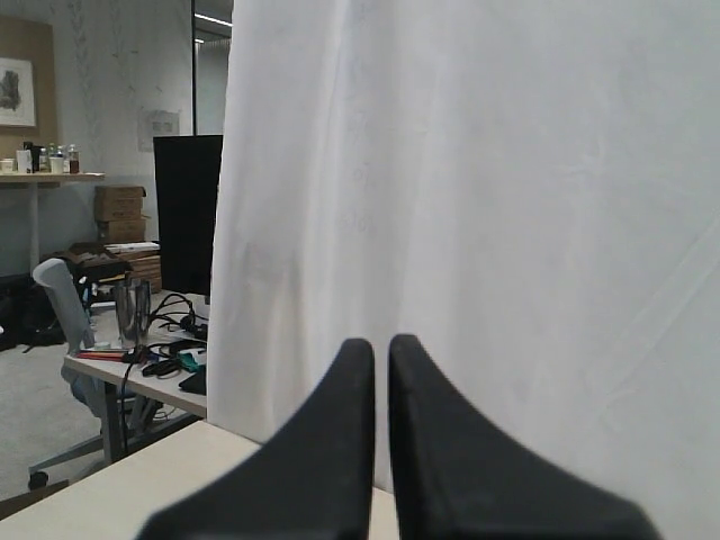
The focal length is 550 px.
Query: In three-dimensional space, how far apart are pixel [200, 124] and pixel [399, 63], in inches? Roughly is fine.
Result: Straight line: 178 in.
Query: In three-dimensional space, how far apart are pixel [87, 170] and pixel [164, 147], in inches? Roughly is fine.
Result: Straight line: 144 in.
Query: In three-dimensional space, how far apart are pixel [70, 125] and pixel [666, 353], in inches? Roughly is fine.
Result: Straight line: 184 in.
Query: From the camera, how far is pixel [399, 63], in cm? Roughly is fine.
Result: 76 cm.
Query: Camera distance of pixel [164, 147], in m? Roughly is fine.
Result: Depth: 1.30 m.
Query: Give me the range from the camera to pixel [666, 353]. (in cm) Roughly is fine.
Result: Roughly 63 cm.
